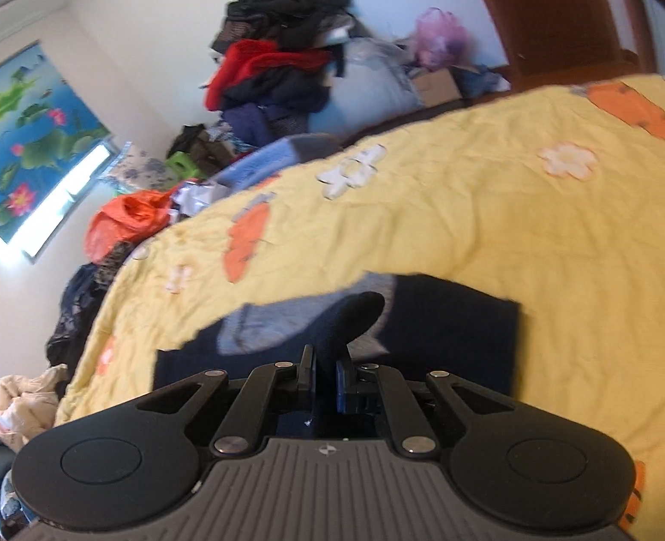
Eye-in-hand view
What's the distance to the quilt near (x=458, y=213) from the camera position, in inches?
11.0 in.
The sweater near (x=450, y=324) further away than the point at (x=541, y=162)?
No.
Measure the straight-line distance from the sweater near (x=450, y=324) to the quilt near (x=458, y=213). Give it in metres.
0.118 m.
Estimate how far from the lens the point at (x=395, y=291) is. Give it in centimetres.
26.3 cm.
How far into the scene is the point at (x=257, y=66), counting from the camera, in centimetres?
121.4 cm.
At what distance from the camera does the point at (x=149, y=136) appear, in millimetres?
2242 mm.
